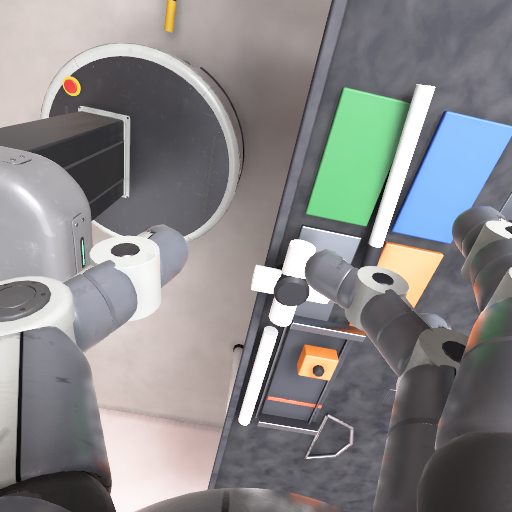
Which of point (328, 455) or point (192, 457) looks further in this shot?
point (192, 457)

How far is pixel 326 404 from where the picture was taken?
2.429ft

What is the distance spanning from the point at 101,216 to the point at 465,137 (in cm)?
101.2

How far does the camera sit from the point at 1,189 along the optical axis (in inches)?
11.43

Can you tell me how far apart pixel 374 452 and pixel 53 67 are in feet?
4.996

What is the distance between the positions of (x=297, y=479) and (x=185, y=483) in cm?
113.5

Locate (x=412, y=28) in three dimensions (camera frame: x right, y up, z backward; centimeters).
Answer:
(18.9, 27.4, -39.2)

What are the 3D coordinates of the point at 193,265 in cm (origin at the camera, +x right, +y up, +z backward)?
(-28.0, -4.3, -145.7)

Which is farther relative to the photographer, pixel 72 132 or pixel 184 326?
pixel 184 326

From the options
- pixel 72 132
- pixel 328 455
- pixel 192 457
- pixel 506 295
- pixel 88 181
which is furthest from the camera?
pixel 192 457

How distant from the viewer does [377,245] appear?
1.663 ft

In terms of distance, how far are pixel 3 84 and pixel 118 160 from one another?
0.620 metres

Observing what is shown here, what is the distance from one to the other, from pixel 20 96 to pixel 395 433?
1494mm

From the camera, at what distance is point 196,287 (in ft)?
4.972

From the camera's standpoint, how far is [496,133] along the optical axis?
436 mm

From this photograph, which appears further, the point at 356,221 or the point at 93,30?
the point at 93,30

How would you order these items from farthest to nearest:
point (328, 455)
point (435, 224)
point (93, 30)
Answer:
point (93, 30) > point (328, 455) > point (435, 224)

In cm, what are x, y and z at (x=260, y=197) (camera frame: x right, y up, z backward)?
(1.8, 23.2, -128.7)

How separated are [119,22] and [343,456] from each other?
4.680ft

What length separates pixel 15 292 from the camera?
0.307ft

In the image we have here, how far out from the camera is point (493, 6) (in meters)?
0.378

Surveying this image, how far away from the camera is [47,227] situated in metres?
0.310

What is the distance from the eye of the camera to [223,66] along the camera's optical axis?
42.14 inches
